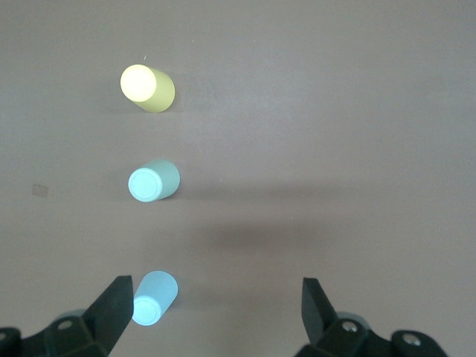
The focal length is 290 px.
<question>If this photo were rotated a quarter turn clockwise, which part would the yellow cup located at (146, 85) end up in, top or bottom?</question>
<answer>Top.</answer>
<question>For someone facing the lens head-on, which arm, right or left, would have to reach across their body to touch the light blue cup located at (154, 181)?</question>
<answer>Left.</answer>
